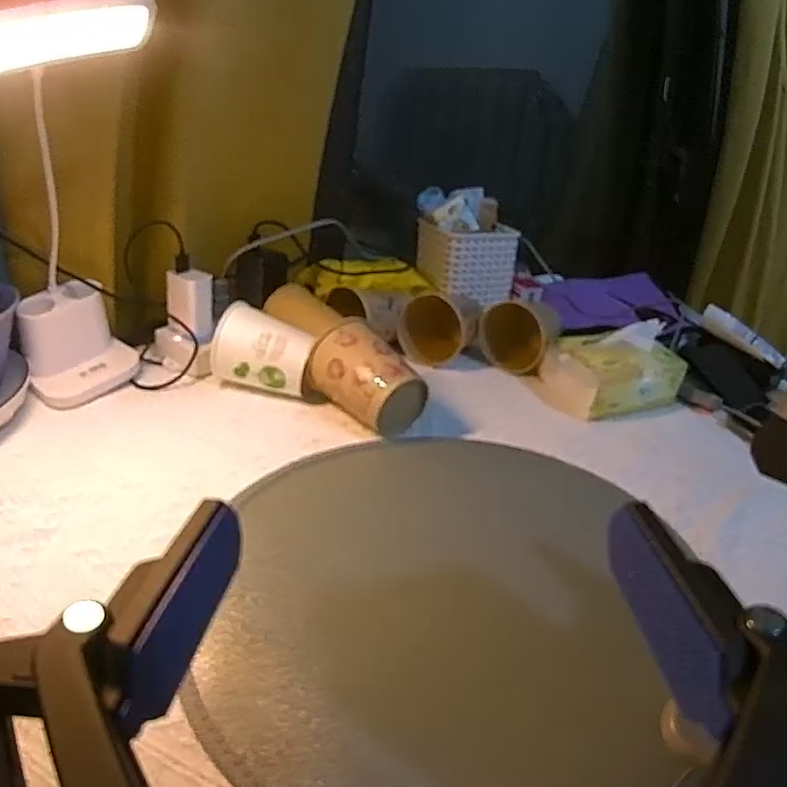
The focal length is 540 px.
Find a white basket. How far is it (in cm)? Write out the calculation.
Location: (474, 265)
Endpoints: (417, 259), (515, 267)
Size in the image = sqrt((515 - 417)**2 + (267 - 259)**2) = 98 px
Actual size ~ 12.3 cm
Distance from the camera = focal length * actual size / size in the image = 540 * 12.3 / 98 = 67.8 cm
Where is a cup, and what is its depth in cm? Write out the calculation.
Location: (264, 352)
Endpoints: (253, 387), (271, 316)
Size in the image = sqrt((271 - 253)**2 + (387 - 316)**2) = 73 px
Actual size ~ 6.3 cm
Distance from the camera = focal length * actual size / size in the image = 540 * 6.3 / 73 = 46.6 cm
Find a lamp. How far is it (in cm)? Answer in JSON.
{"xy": [74, 357], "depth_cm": 42.4}
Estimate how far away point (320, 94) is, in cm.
51.2
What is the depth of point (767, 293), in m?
1.080
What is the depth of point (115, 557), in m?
0.267
